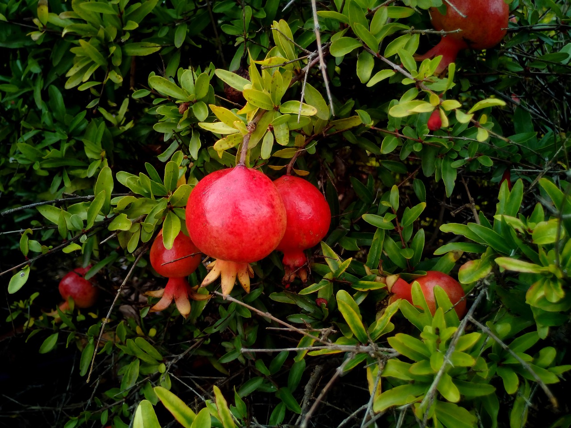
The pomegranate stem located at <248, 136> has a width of 0.3cm.
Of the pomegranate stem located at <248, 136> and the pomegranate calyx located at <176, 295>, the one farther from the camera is the pomegranate calyx.
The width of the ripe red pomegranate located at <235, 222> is 6.2cm.
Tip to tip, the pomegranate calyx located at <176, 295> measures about 4.0cm.
